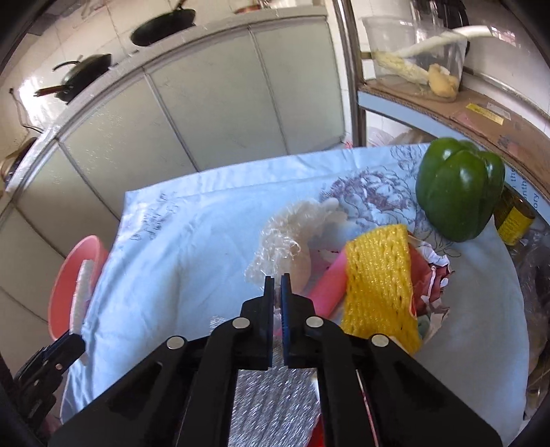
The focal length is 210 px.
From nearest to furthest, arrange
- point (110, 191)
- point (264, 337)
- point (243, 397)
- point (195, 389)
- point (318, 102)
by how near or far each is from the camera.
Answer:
point (195, 389) → point (264, 337) → point (243, 397) → point (110, 191) → point (318, 102)

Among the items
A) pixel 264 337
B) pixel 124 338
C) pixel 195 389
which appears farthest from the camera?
pixel 124 338

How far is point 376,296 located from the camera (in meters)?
0.106

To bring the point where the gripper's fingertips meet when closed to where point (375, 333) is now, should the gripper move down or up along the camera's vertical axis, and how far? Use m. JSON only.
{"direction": "down", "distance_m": 0.023}

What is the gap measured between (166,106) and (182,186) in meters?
0.504

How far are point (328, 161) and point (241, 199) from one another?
113 millimetres

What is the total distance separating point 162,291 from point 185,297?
0.034m

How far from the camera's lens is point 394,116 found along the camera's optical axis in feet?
1.056

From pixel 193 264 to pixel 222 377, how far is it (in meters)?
0.174

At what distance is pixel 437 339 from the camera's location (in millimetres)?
107

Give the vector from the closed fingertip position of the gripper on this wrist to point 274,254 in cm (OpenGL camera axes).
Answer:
(-0.2, 1.7, -1.2)

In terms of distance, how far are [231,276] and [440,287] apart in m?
0.172

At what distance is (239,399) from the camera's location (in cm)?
11.9

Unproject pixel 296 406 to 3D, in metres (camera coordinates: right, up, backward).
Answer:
(0.014, -0.126, -0.108)

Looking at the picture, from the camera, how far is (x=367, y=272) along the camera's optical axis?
0.115m

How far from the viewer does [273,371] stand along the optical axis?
130mm

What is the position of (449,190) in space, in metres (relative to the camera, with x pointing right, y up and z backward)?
(0.136, 0.028, -0.123)

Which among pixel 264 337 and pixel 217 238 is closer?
pixel 264 337

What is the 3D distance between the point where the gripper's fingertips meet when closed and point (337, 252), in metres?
0.074

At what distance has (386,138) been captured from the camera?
2.512 ft

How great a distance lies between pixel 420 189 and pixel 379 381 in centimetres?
18.2

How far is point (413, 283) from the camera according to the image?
0.345 feet

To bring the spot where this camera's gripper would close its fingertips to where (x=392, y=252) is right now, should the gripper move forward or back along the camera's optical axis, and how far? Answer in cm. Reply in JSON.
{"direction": "back", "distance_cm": 2.6}

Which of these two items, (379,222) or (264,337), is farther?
(379,222)

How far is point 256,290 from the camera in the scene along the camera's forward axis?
175mm

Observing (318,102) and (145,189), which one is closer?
(145,189)

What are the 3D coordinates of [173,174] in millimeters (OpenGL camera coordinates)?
(-399, 200, -736)
